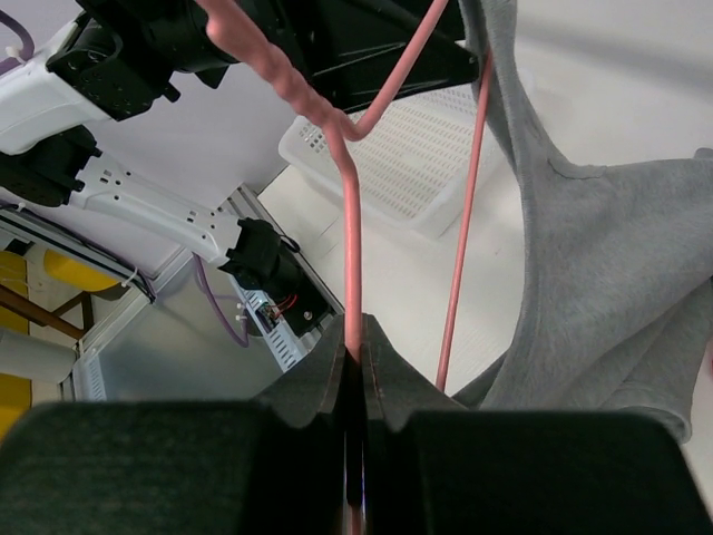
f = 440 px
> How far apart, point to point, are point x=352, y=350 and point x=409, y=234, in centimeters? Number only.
54.3
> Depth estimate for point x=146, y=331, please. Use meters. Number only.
0.856
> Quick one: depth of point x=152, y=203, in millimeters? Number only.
530
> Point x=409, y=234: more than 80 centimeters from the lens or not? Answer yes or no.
No
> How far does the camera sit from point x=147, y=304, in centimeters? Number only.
89.2
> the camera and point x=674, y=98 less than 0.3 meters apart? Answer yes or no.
No
